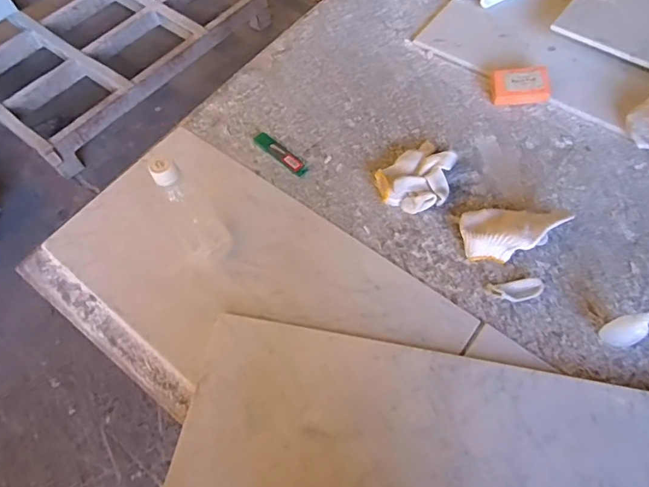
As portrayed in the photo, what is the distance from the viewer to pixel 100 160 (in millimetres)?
1905

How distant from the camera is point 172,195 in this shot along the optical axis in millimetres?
598

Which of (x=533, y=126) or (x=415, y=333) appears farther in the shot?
(x=533, y=126)

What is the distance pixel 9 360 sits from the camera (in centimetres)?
151.0

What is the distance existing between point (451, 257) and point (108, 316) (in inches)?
20.04

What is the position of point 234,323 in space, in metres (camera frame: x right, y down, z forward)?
(-0.124, 0.109, 0.671)

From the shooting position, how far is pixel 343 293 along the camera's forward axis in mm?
688

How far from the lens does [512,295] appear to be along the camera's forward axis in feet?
2.207

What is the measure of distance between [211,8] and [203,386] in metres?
2.093

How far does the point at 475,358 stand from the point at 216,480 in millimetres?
351

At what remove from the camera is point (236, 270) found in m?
0.711

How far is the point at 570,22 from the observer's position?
2.851ft

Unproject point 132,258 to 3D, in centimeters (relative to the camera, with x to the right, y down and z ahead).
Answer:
(-29.1, 2.0, 73.0)

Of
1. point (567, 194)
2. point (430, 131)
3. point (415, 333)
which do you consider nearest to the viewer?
point (415, 333)

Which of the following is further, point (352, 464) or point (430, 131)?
point (430, 131)

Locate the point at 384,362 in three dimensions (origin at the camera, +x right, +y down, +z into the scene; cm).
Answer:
(7.8, 15.1, 62.5)

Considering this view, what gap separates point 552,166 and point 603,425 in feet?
1.298

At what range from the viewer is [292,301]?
2.242 ft

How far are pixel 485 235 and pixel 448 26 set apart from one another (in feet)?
1.607

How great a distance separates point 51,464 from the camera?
4.562 ft

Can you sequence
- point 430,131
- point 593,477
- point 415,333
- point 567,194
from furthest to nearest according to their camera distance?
point 430,131 → point 567,194 → point 415,333 → point 593,477

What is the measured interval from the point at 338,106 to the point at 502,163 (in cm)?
30.6

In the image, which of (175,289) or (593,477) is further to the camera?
(175,289)
